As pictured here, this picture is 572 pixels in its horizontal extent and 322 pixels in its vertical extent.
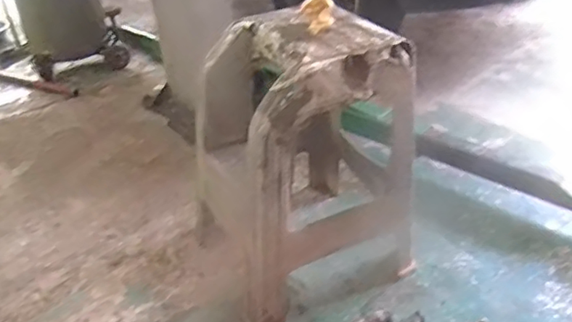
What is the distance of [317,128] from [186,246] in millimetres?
493

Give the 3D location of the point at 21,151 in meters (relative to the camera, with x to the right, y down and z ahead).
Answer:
(-0.945, -0.032, 2.002)

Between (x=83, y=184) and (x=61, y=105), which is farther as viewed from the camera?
(x=61, y=105)

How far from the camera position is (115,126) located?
2118 mm

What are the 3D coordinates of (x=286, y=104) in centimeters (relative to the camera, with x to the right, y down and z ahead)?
(0.1, -10.5, 102.8)

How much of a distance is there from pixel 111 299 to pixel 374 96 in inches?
31.75

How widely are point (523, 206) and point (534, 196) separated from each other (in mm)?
44

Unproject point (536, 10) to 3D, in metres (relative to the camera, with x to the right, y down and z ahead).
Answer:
(1.054, -0.635, 2.325)

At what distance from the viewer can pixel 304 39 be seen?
3.765 feet

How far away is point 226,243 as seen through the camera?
1.477 meters

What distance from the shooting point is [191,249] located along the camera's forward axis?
59.55 inches

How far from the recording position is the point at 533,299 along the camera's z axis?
4.190 ft

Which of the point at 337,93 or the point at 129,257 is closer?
the point at 337,93

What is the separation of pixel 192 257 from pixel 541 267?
89.1 cm

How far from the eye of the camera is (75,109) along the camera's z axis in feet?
7.470

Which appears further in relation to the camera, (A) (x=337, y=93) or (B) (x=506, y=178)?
(B) (x=506, y=178)

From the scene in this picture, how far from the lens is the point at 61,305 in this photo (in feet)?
4.450

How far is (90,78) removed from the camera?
2.522 metres

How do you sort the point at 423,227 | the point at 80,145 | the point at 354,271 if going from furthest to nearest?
1. the point at 80,145
2. the point at 423,227
3. the point at 354,271

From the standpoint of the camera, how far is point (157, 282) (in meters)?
1.409

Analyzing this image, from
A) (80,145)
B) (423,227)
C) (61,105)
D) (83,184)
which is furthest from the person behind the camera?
(61,105)

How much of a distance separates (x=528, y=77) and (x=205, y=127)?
5.325 ft

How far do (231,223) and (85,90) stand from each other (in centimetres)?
129.9
